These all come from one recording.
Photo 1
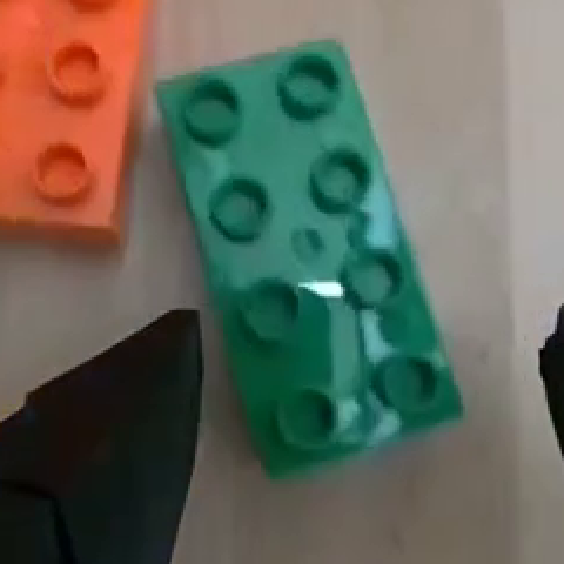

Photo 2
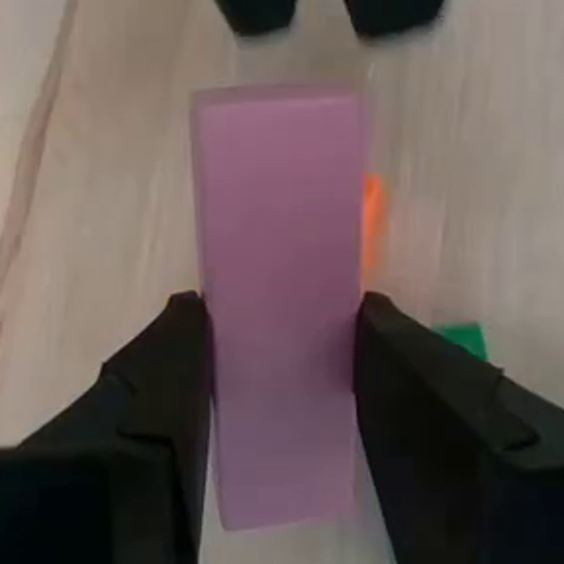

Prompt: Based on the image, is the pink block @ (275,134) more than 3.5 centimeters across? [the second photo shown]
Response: No

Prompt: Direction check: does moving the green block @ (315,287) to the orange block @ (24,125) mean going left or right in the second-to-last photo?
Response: Left

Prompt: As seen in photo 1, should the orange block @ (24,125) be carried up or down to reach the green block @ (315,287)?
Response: Down

